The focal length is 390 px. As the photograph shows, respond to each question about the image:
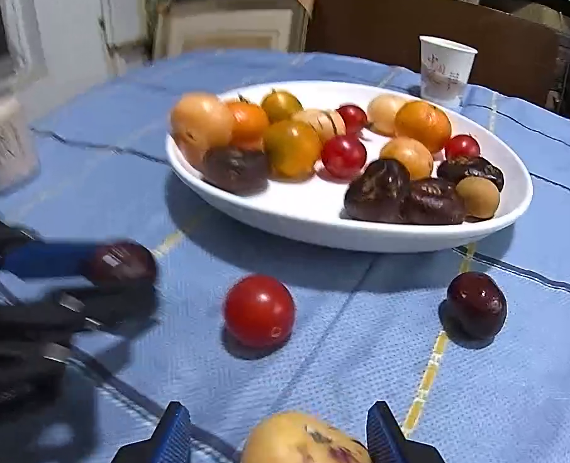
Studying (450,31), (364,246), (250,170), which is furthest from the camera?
(450,31)

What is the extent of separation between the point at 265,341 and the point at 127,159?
23.8 cm

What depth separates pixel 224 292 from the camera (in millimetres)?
188

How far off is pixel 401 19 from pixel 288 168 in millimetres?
1148

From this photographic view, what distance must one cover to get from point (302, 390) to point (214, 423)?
37 millimetres

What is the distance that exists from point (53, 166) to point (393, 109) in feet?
1.038

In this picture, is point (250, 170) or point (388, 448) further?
point (250, 170)

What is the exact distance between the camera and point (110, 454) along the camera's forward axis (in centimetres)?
11.9

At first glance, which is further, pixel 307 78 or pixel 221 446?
pixel 307 78

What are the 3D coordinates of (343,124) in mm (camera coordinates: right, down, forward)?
(42, -79, 273)

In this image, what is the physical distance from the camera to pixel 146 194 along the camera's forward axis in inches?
10.49

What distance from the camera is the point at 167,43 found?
141.5cm

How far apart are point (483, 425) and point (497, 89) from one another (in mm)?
1239

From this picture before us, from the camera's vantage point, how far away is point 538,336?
0.165m

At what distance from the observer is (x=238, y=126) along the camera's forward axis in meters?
0.269

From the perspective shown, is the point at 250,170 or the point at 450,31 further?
the point at 450,31

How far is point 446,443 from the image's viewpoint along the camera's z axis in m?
0.124

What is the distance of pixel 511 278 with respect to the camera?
19.9cm

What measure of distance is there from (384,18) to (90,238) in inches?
48.57

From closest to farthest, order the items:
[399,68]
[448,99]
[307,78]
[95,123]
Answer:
[95,123]
[448,99]
[307,78]
[399,68]

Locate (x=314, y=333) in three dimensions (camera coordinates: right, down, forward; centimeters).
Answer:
(1.3, 4.5, 16.7)

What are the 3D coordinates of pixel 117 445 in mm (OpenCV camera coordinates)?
(-66, 80, 123)

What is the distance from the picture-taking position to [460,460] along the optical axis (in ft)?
0.385
